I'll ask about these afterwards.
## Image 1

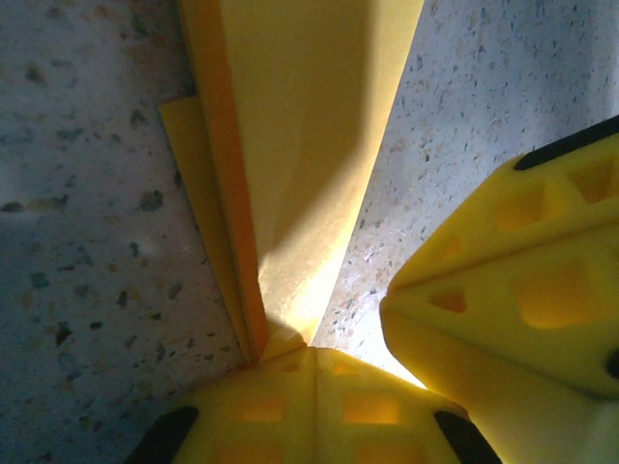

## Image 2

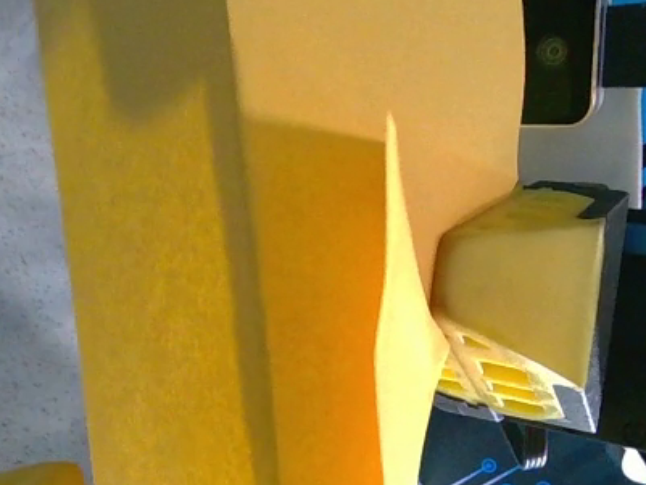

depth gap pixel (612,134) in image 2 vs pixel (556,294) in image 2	6 cm
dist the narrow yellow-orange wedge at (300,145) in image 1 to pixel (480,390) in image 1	5 cm
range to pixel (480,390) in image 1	6 cm
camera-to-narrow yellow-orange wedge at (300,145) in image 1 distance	7 cm
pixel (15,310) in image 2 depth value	41 cm
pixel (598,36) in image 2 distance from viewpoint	17 cm
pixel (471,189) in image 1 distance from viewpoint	13 cm
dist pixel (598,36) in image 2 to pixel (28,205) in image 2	43 cm
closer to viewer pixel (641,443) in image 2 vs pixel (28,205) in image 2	pixel (641,443) in image 2
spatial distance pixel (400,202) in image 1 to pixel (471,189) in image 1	4 cm
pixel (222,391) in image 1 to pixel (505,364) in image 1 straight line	5 cm
